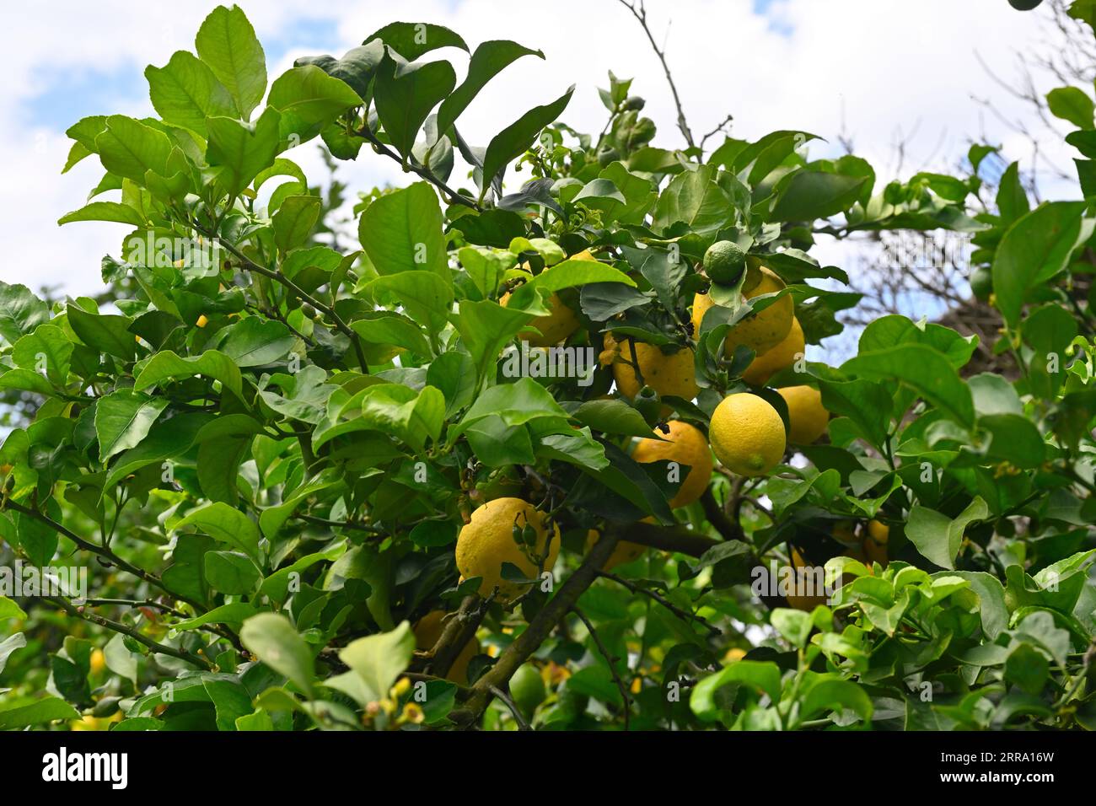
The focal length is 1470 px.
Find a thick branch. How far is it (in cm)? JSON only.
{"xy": [537, 630], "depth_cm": 117.2}
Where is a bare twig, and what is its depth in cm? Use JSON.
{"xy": [612, 667], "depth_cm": 125.1}
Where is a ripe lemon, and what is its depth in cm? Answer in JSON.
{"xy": [503, 546], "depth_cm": 106.2}
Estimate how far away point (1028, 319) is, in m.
0.84
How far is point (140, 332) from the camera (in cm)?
110.6
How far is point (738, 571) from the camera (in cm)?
121.4
